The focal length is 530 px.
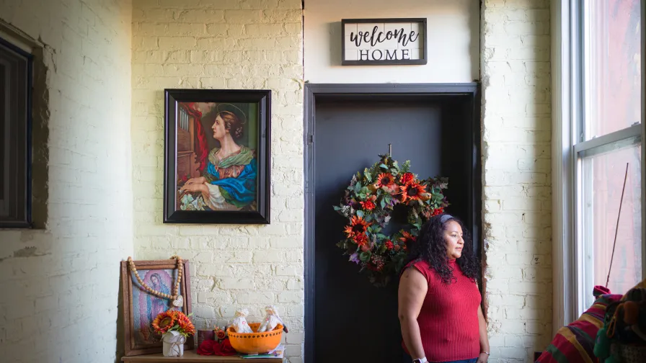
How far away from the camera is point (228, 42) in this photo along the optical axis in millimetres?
3062

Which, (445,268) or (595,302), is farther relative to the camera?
(445,268)

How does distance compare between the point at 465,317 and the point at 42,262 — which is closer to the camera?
the point at 42,262

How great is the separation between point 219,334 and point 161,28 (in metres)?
1.75

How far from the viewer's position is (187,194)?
303 centimetres

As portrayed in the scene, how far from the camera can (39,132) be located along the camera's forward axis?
7.32 ft

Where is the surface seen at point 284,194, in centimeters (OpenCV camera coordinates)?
(-22, 7, 303)

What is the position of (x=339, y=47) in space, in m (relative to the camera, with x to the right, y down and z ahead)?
(0.10, -0.78, 3.12)

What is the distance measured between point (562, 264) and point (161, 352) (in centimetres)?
217

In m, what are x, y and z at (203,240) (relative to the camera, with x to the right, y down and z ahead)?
(-0.68, 0.34, 3.04)

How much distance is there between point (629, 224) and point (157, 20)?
104 inches

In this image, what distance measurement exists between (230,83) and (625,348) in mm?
2300

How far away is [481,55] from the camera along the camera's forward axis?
3.04 meters

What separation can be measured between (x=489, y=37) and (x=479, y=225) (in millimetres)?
1059

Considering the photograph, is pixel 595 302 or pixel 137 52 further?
pixel 137 52

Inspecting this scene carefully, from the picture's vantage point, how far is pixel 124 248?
115 inches

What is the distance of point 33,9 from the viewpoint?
7.11 feet

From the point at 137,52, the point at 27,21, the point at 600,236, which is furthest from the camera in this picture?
the point at 137,52

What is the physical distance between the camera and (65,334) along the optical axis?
236 cm

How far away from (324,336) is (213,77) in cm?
169

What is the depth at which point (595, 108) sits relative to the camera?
2586mm

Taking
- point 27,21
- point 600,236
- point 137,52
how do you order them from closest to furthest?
point 27,21 < point 600,236 < point 137,52

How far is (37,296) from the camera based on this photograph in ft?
7.07
